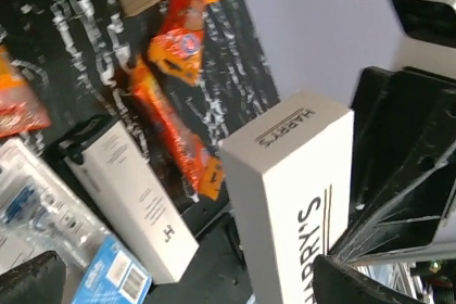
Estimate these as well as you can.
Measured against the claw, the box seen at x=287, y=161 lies right.
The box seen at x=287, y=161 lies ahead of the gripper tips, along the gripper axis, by 1.9 inches.
